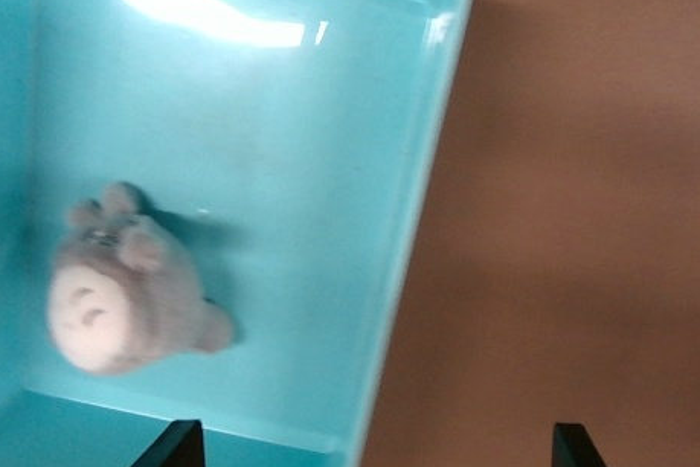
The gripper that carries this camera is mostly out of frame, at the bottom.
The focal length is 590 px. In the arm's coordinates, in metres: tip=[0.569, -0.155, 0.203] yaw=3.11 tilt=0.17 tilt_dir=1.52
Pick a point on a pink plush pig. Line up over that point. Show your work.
Pink plush pig: at (113, 295)
Where the gripper would land: (392, 312)
Offset right in the picture ≈ -0.141 m
Offset up in the picture ≈ -0.001 m
Picture right, in the arm's axes = (cos(yaw), sin(yaw)) = (cos(3.11), sin(3.11)) = (-1.000, 0.032)
Picture up, in the arm's axes = (-sin(yaw), cos(yaw)) = (-0.032, -1.000)
Move = offset right × picture right + offset up × picture up = -0.141 × (-1.000, 0.032) + (-0.001) × (-0.032, -1.000) = (0.141, -0.004) m
New position = tip + move = (0.569, -0.155) + (0.141, -0.004) = (0.710, -0.159) m
Length of the move = √(0.141² + (-0.004)²) = 0.141 m
Lined up before the move (within 0.02 m)? 0.141 ≥ 0.02, so no
